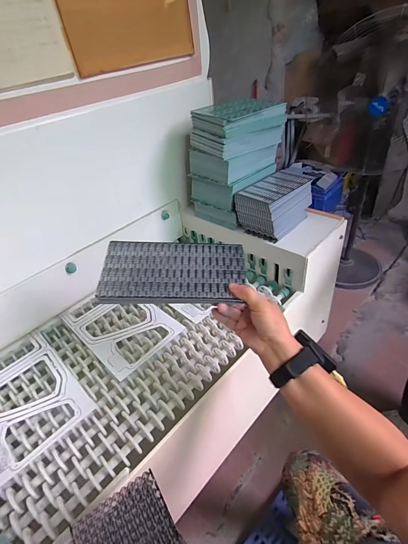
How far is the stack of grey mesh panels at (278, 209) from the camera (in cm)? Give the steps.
Edge pixels: (234, 202), (312, 202)
Real size ≈ 18.8 cm
Apparent size = 312 - 234 = 78 px
Focal length ≈ 300 px
Distance = focal length * real size / apparent size = 300 * 18.8 / 78 = 72.3 cm
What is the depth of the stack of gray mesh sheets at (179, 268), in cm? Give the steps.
Edge pixels: (100, 273), (244, 274)
Real size ≈ 22.4 cm
Apparent size = sqrt((244 - 100)^2 + (274 - 273)^2) = 144 px
Distance = focal length * real size / apparent size = 300 * 22.4 / 144 = 46.7 cm
